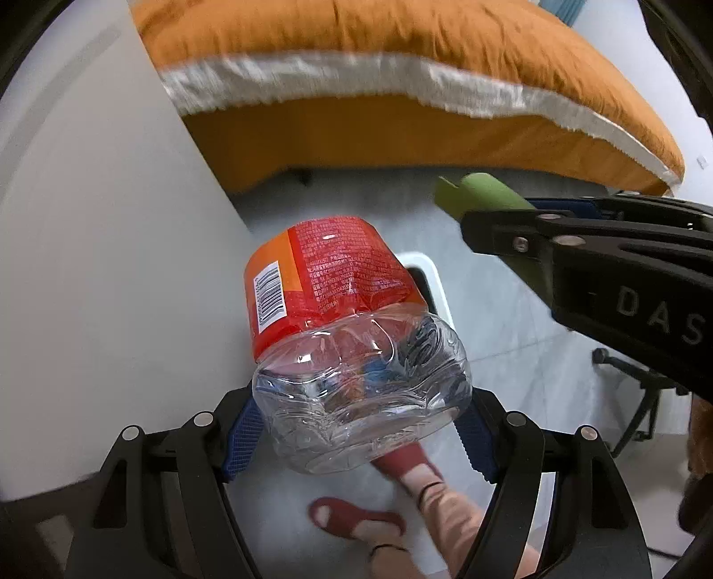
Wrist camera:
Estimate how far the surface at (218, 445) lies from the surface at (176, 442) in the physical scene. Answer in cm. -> 1.3 centimeters
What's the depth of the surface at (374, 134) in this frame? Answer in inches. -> 19.1 inches
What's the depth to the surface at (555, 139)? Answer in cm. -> 46.8 centimeters
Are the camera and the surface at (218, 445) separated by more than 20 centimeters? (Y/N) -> N
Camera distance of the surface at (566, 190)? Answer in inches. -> 30.2 inches
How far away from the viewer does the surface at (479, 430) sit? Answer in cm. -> 7.2 centimeters
